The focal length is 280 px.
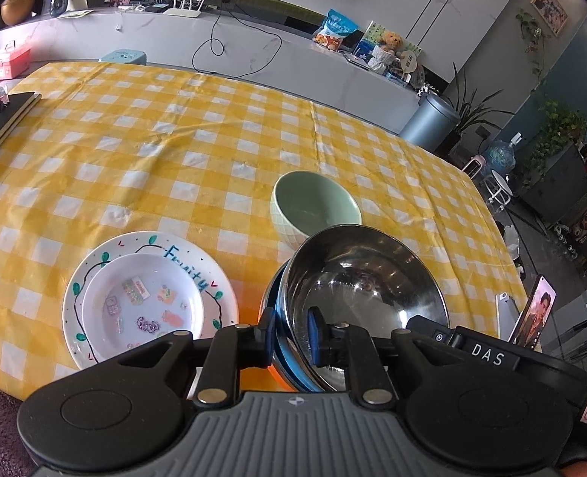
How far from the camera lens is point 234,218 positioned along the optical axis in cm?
29.4

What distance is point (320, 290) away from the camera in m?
0.177

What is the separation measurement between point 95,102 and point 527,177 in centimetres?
296.3

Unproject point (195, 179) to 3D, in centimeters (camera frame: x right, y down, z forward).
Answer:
(-11.3, -6.8, 30.6)

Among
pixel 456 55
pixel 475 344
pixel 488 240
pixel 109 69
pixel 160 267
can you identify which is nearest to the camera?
pixel 475 344

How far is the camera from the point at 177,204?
277 millimetres

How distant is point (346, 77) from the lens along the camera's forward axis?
1370 mm

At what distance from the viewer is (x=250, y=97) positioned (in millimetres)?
465

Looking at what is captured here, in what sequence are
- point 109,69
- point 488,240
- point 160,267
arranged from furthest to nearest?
point 488,240 > point 109,69 > point 160,267

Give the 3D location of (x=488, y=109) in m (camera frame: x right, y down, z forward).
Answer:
(1.397, -0.945, 1.507)

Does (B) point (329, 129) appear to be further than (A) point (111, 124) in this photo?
Yes

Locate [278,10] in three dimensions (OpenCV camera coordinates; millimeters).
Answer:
(-89, -1334, 1245)

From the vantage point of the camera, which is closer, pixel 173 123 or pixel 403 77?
pixel 173 123

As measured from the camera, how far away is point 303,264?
16.4 cm

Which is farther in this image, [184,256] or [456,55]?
[456,55]

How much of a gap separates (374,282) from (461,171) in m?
0.681

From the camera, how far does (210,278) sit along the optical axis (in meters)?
0.226

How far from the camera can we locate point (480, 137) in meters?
1.924

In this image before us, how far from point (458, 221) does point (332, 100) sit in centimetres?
125.9

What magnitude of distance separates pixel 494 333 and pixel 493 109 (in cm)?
198.9

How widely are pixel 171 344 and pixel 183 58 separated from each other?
1.588 m

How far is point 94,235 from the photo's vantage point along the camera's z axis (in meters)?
0.220

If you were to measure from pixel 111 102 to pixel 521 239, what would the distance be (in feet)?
8.606
